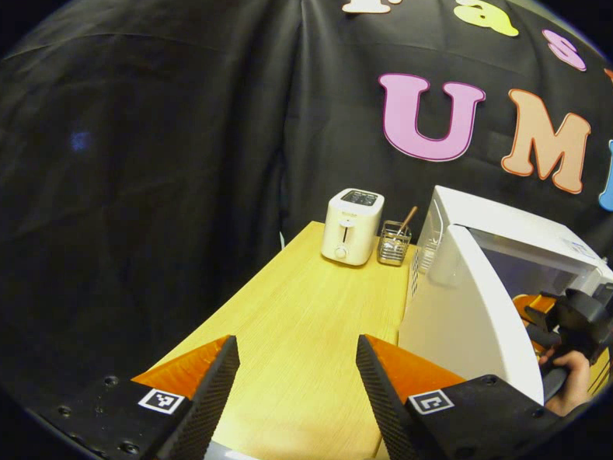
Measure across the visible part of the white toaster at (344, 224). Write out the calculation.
Real size ≈ 12.3 cm
Edges: (325, 220), (376, 232)
Size in the image = √((376 − 325)² + (232 − 220)²) = 52 px
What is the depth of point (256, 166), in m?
0.718
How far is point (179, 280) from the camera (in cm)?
51.5
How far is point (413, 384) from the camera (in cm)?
7.9
